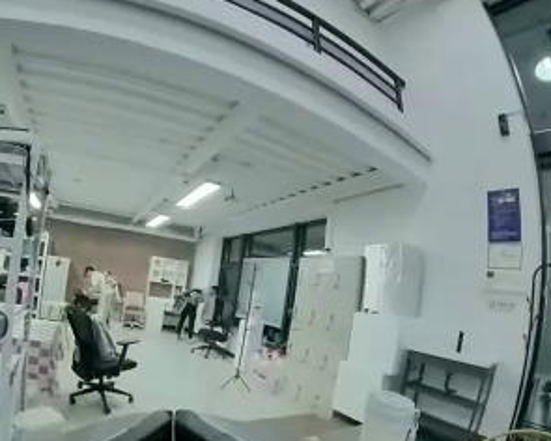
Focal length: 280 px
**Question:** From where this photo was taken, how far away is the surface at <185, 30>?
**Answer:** 1582 mm.

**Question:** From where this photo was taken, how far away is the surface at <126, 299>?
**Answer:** 4563 mm.

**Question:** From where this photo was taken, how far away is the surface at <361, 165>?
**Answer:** 3448 mm.

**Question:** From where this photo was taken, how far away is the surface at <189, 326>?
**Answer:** 4765 mm.

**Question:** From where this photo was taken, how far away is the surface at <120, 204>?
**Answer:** 4475 mm.

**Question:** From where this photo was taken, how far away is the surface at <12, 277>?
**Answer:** 930 mm.

